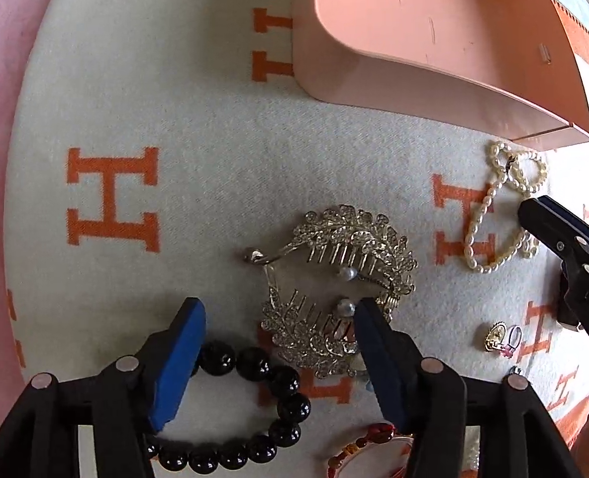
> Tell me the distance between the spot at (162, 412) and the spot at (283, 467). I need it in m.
0.110 meters or so.
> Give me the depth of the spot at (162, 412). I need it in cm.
6.5 centimeters.
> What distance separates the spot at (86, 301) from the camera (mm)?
About 114 millimeters.
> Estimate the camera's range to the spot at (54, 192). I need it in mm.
Roughly 108 millimeters from the viewpoint.
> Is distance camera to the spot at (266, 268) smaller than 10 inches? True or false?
True.
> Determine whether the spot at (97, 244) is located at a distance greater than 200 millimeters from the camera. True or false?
False.
